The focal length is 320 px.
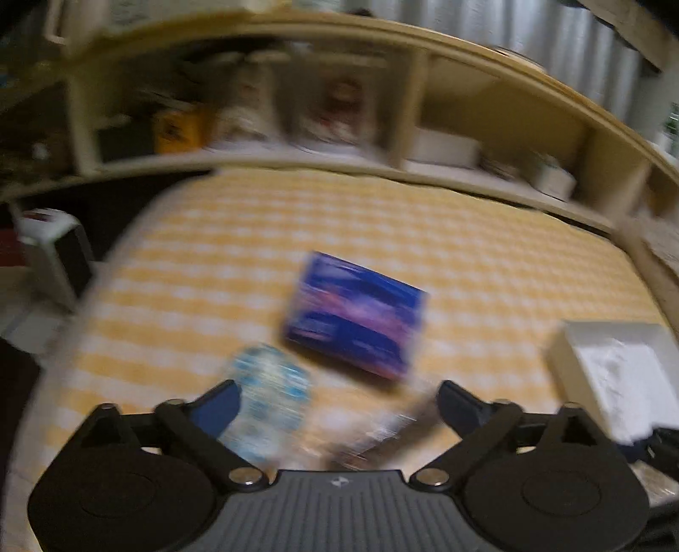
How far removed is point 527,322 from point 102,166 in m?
0.861

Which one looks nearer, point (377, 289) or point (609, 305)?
point (377, 289)

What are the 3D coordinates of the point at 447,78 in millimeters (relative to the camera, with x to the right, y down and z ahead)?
(226, -476, 507)

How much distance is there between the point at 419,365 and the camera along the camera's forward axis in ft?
0.958

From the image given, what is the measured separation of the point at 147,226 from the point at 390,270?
0.333 metres

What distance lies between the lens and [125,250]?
33.6cm

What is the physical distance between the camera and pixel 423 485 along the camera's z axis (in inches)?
2.05

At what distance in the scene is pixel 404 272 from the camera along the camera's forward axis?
0.377 meters

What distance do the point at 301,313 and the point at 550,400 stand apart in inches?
11.04

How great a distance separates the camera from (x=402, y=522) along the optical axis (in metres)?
0.043

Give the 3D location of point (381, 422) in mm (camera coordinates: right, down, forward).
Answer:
(30, 82, 213)

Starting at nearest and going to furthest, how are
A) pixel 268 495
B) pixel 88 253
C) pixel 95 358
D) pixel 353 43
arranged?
pixel 268 495, pixel 95 358, pixel 353 43, pixel 88 253

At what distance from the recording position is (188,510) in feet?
0.137

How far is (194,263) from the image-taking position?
0.332m

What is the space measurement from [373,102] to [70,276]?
69.0 cm

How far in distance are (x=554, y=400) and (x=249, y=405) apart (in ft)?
1.015

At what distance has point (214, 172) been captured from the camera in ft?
1.730

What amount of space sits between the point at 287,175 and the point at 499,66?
0.448 m

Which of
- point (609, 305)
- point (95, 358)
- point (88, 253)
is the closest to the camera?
point (95, 358)

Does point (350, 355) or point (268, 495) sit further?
point (350, 355)

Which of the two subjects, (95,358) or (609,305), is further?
(609,305)

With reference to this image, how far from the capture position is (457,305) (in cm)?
35.3

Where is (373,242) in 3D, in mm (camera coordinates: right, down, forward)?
(45, -84, 409)
